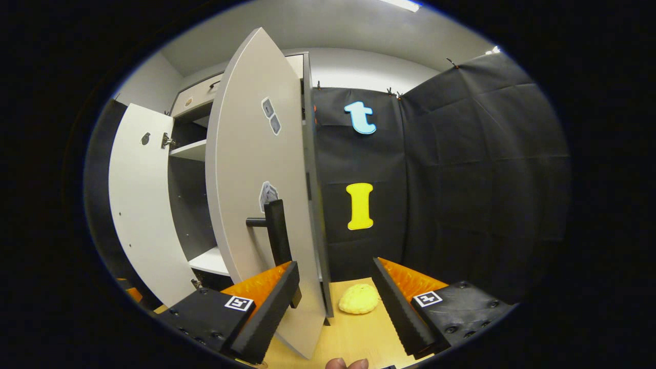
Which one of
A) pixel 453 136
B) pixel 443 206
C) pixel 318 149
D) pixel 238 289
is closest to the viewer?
pixel 238 289

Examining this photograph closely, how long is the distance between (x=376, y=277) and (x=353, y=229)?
3.109 ft

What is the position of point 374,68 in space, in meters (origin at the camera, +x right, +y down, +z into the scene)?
(0.457, -1.350, 1.180)

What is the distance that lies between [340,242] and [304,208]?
79.8 centimetres

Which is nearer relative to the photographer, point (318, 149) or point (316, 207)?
point (316, 207)

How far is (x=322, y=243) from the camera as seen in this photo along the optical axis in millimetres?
364

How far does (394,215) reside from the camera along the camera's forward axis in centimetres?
106.0

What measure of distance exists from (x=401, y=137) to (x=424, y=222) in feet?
2.282

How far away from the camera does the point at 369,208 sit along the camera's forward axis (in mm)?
1045

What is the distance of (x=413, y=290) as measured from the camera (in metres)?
0.077

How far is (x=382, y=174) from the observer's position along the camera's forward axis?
1.054 metres

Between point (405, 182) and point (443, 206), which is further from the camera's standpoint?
point (405, 182)

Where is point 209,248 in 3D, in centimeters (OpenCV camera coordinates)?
(-54.7, 31.1, 56.0)

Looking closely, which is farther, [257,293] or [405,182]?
[405,182]

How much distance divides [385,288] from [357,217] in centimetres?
96.1

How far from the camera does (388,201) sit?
1.057 m

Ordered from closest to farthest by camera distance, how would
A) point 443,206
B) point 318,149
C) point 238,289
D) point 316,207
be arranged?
1. point 238,289
2. point 316,207
3. point 443,206
4. point 318,149

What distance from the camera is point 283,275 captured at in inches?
4.50

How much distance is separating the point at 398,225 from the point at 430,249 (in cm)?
30.8

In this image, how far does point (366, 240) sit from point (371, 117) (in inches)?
38.69

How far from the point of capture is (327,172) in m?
1.013

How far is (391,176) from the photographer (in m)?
1.059

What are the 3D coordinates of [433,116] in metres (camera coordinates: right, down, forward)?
(0.637, -0.499, 0.762)
